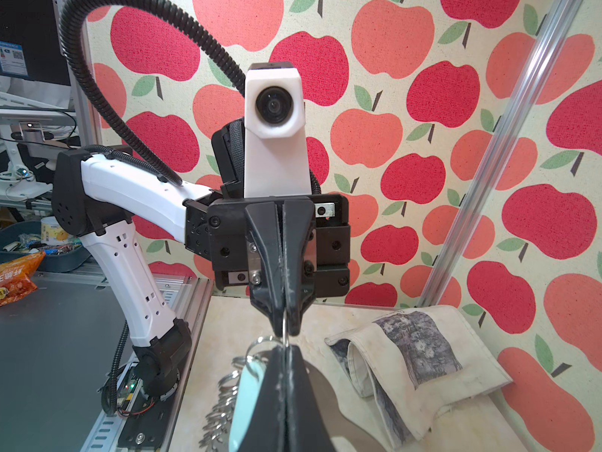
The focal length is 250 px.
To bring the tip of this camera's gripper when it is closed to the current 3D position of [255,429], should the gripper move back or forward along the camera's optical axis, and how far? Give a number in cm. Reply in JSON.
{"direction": "back", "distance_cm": 3.5}

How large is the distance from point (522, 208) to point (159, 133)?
89.7cm

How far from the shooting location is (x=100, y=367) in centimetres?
50.9

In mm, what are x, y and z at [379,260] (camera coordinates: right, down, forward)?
(246, 99, 832)

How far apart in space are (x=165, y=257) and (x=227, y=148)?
0.67 meters

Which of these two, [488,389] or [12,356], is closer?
[12,356]

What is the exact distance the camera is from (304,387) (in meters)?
0.07

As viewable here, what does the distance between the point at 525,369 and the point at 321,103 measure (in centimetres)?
73.3

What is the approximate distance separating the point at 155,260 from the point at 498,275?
965mm

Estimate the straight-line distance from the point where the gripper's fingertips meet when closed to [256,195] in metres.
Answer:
0.12

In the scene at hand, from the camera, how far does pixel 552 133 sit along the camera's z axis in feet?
1.93

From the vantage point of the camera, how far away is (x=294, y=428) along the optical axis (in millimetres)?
63

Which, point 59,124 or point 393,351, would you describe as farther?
point 59,124

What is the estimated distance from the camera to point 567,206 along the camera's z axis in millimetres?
558

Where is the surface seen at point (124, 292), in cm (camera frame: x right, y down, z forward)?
(-28.4, 9.9, 38.7)

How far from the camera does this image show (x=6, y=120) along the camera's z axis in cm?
58.0

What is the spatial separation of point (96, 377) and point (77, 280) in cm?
33.2

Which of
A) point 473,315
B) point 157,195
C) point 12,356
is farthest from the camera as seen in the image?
point 473,315

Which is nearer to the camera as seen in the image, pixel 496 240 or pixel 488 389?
pixel 488 389

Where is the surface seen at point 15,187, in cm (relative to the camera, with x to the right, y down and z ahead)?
(-116.6, -14.6, 94.0)

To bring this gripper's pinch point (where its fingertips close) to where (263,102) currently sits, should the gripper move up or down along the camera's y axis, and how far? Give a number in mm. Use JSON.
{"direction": "up", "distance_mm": 107}

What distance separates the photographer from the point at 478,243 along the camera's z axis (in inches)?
29.73

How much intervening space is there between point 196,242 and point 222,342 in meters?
0.44

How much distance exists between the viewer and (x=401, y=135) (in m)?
0.66

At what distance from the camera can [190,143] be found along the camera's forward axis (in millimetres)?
613

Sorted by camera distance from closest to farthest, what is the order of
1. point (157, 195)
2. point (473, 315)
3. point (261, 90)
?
point (261, 90), point (157, 195), point (473, 315)

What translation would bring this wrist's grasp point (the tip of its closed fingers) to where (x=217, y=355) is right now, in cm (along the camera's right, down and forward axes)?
(-19.4, 23.8, 49.7)
